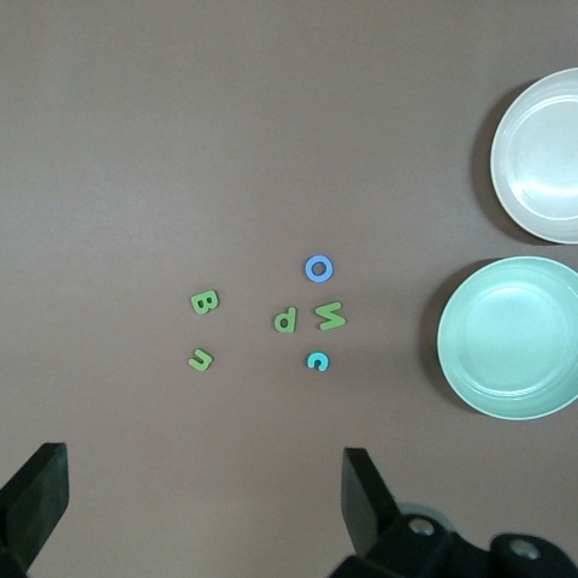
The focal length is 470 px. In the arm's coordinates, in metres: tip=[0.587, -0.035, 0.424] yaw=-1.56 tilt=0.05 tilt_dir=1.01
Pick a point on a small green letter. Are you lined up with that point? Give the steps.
Small green letter: at (202, 301)
Spot straight below the gripper: (243, 323)
Error right in the picture: about -0.050 m
Error up in the picture: about 0.029 m
Picture right, in the arm's axes = (cos(yaw), sin(yaw)) = (cos(-1.56), sin(-1.56)) = (0.011, -1.000)
Picture up, in the arm's axes = (-sin(yaw), cos(yaw)) = (1.000, 0.011)
Move = error right * picture right + error up * picture up = -0.050 * (0.011, -1.000) + 0.029 * (1.000, 0.011) = (0.028, 0.050) m
Goal = tip + move = (0.587, -0.035) + (0.028, 0.050) = (0.615, 0.015) m
Length of the move = sqrt(0.028^2 + 0.050^2) = 0.057 m
Lined up (within 0.02 m)? 0.057 >= 0.02, so no
